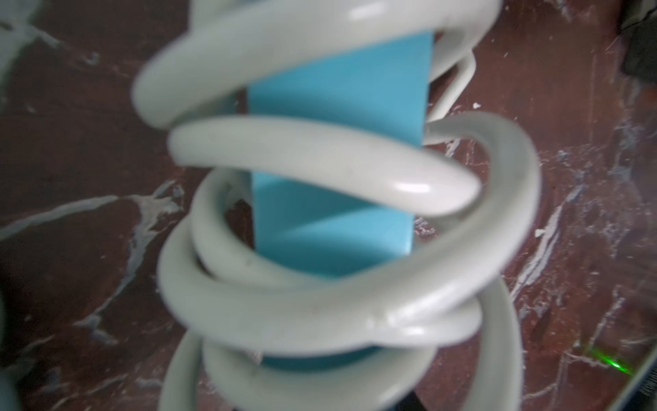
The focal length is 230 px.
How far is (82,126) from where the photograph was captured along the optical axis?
8.6 cm

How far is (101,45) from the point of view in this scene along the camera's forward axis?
86 mm

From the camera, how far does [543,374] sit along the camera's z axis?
18.2 cm

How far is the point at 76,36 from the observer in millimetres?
83

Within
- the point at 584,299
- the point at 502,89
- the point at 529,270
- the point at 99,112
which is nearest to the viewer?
the point at 99,112

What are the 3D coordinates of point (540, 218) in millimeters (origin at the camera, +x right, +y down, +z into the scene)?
(154, 9, 166)

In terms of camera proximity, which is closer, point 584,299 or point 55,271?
point 55,271

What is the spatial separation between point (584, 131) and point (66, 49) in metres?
0.302

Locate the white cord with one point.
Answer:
(319, 160)

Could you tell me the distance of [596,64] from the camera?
6.74 inches

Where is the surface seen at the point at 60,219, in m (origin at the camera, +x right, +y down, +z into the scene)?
(-0.101, 0.005, 0.086)

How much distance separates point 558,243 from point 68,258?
11.36 inches

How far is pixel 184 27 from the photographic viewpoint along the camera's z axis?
9.3 centimetres

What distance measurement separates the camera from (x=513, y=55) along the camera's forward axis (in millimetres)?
146

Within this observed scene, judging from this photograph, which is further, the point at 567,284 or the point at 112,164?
the point at 567,284

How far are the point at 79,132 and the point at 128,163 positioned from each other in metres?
0.018

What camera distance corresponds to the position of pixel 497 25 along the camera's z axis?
14.0 centimetres

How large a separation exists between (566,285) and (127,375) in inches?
11.28
